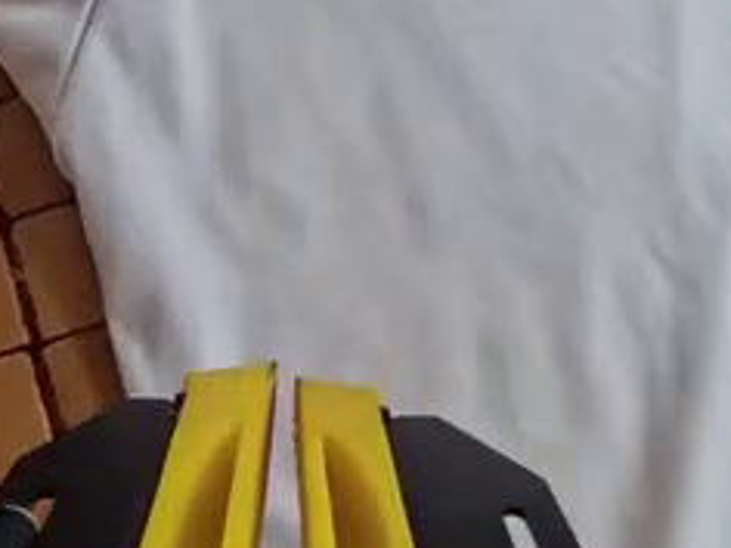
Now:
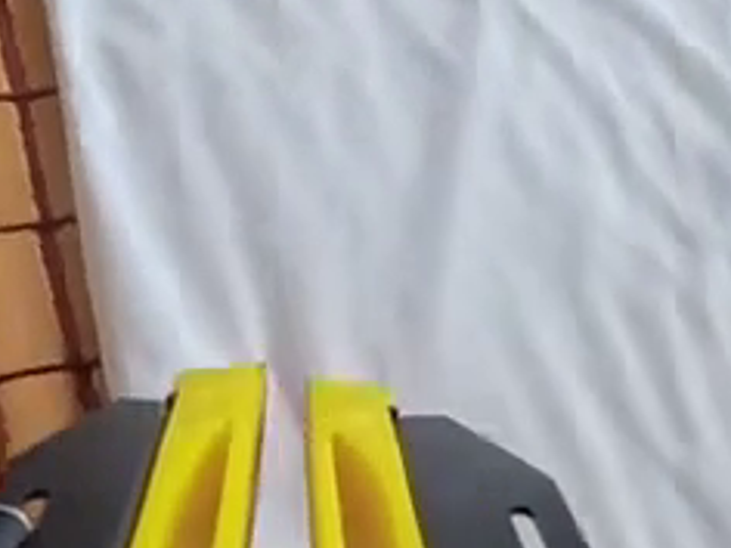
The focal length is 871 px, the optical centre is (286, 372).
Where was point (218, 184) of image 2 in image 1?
out of view
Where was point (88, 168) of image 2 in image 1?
out of view
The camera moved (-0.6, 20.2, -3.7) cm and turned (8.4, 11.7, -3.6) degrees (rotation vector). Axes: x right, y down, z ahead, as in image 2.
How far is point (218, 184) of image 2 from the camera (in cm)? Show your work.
In image 1: out of view, so can't triangulate
Depth ≈ 23.3 cm
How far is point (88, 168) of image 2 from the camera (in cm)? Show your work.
In image 1: out of view, so can't triangulate
Depth ≈ 22.0 cm
